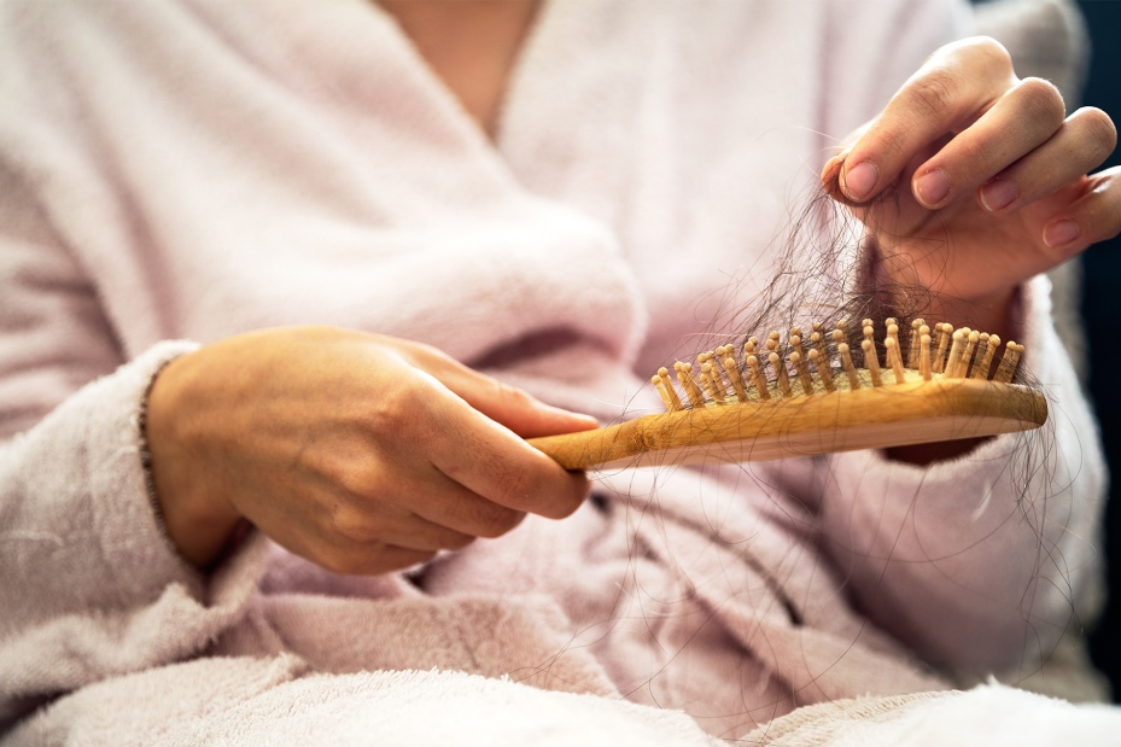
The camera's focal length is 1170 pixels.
Prompt: Between the bracelet at (149, 454) and the wooden hairbrush at (818, 401), which is at greater depth?
Response: I think the bracelet.

